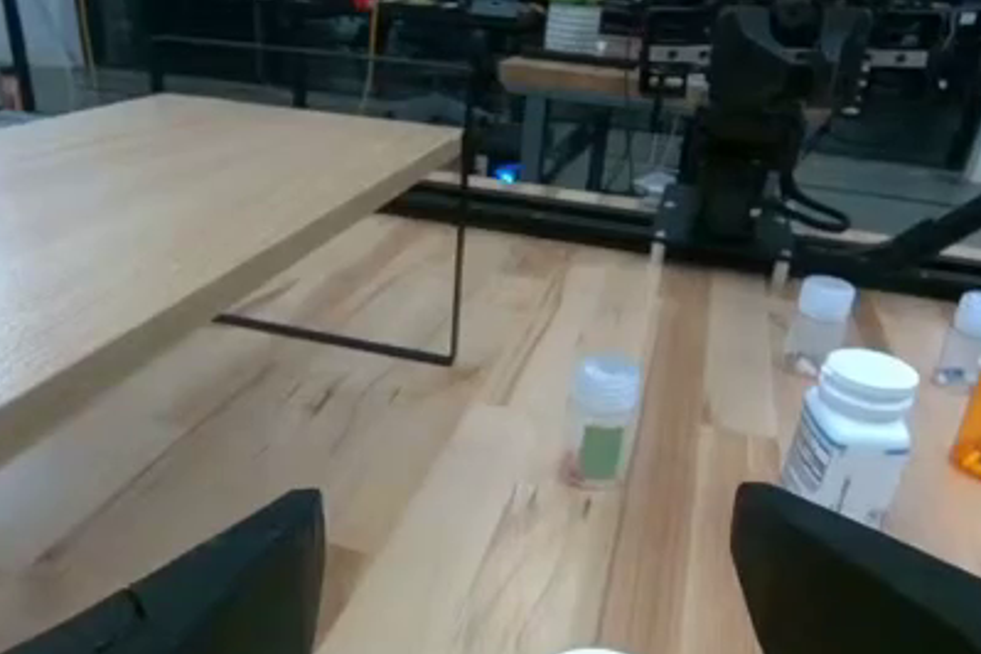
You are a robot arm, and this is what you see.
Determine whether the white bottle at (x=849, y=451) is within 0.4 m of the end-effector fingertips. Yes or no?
yes
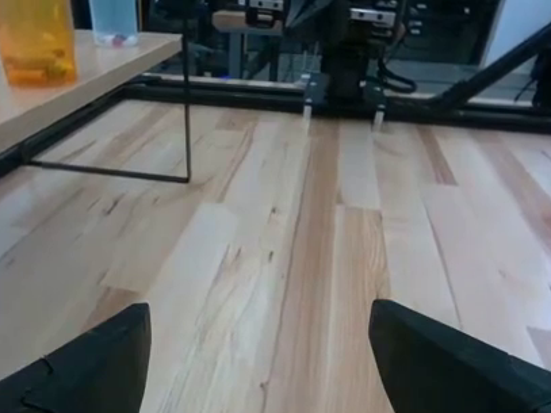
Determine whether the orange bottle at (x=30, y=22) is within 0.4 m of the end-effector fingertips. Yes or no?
yes
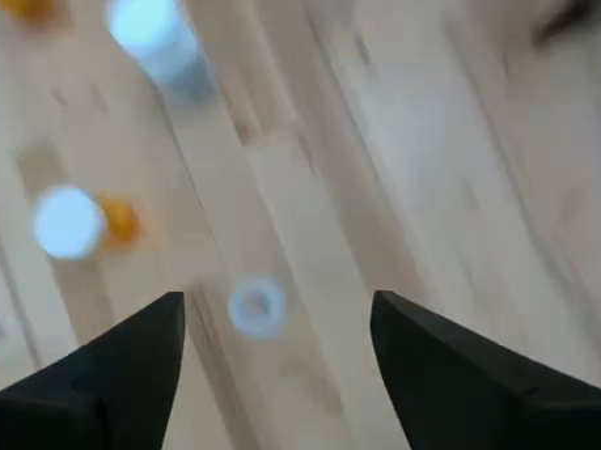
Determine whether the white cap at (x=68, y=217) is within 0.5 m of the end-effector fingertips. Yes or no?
yes
